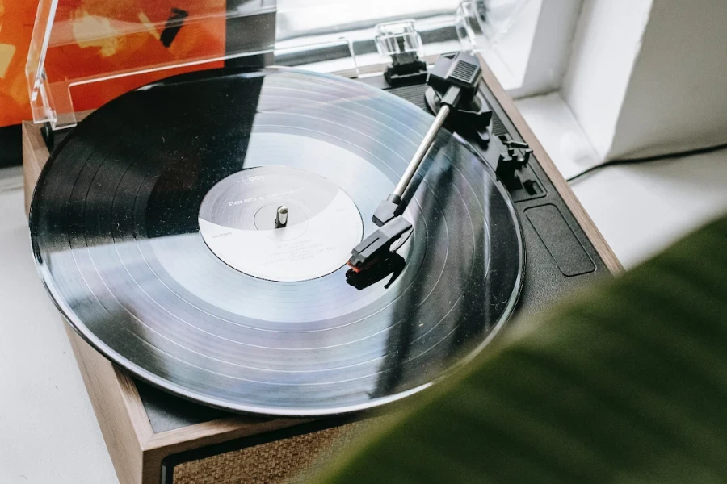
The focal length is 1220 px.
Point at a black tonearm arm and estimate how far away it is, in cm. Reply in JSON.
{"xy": [390, 209], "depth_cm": 75.1}
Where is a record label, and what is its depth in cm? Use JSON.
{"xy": [287, 244], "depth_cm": 75.7}
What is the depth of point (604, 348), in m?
0.378
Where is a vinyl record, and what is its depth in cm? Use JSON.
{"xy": [253, 279], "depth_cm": 72.4}
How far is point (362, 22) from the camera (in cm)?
89.7
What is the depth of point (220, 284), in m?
0.710
